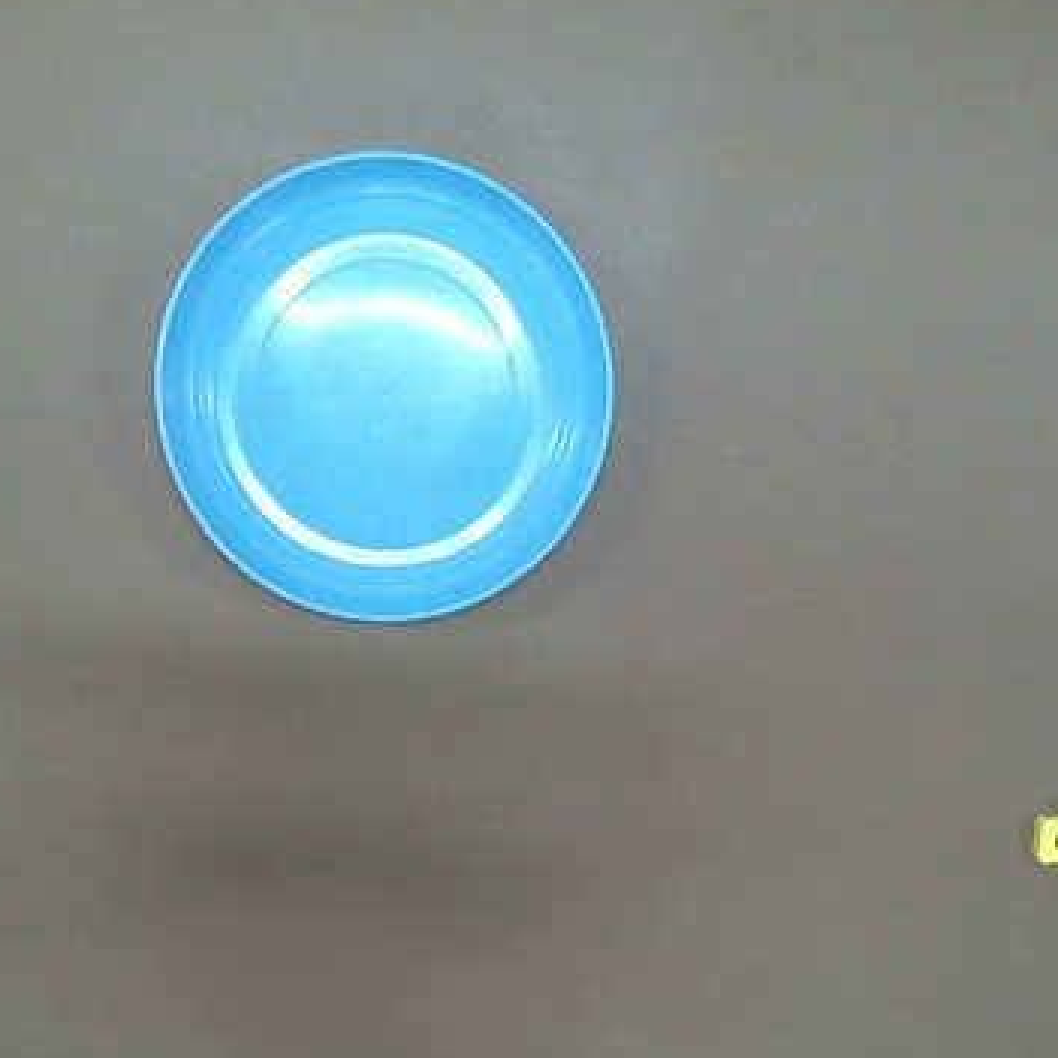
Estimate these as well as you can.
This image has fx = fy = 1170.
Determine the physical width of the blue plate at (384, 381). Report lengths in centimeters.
19.7 cm.
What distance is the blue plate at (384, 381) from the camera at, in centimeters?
52.1 cm.
